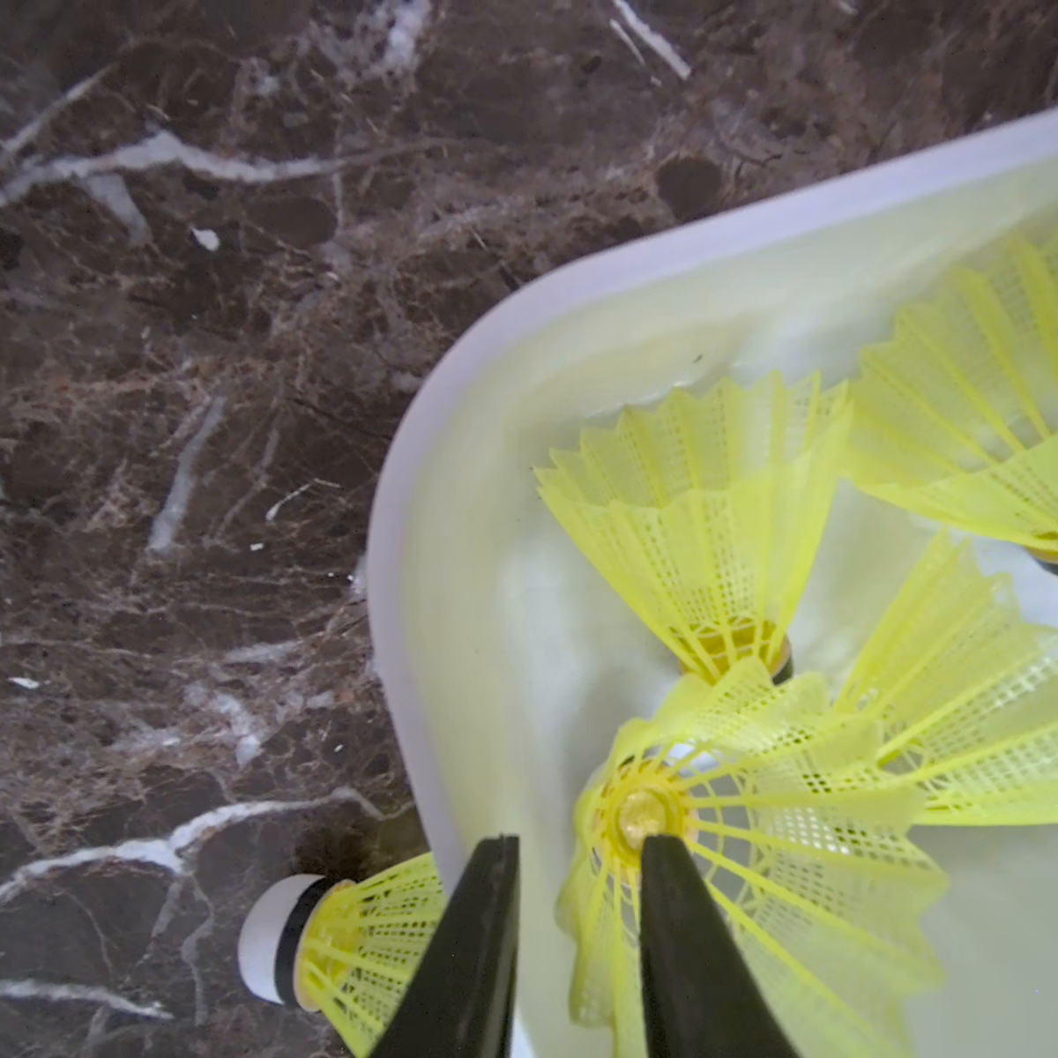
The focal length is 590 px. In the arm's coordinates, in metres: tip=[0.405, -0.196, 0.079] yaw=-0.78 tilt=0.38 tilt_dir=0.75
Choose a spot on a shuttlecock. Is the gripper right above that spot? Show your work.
Shuttlecock: at (330, 938)
Where the gripper would land: (574, 705)
Offset right in the picture ≈ -0.058 m
Offset up in the picture ≈ -0.044 m
Picture right, in the arm's axes = (cos(yaw), sin(yaw)) = (cos(-0.78), sin(-0.78)) = (0.711, -0.703)
Picture up, in the arm's axes = (-sin(yaw), cos(yaw)) = (0.703, 0.711)
Move = offset right · picture right + offset up · picture up = -0.058 · (0.711, -0.703) + (-0.044) · (0.703, 0.711) = (-0.072, 0.009) m
New position = tip + move = (0.405, -0.196) + (-0.072, 0.009) = (0.333, -0.187) m
Distance to move = √((-0.072)² + 0.009²) = 0.073 m
Lined up (within 0.02 m)? 0.073 ≥ 0.02, so no
